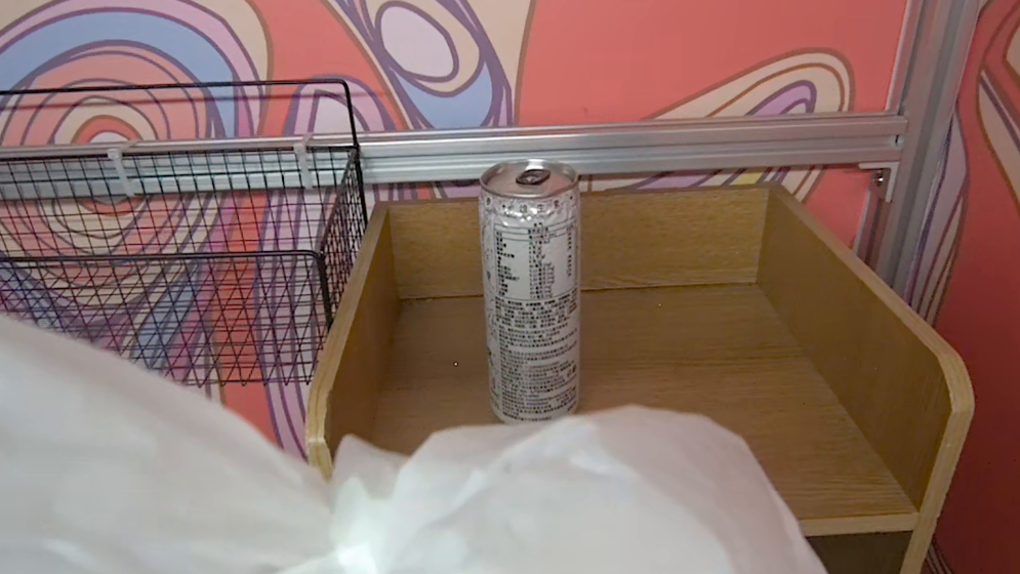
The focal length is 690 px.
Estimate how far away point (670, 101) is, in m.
0.542
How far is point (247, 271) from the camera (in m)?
0.599
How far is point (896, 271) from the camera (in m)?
0.574
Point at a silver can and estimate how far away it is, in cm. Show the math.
Pixel: (527, 218)
Edge pixels: (484, 291), (579, 291)
Apparent size = 579 - 484 = 95 px
Physical size: about 5.3 cm
Distance from the camera = focal length * physical size / apparent size = 690 * 5.3 / 95 = 38.5 cm
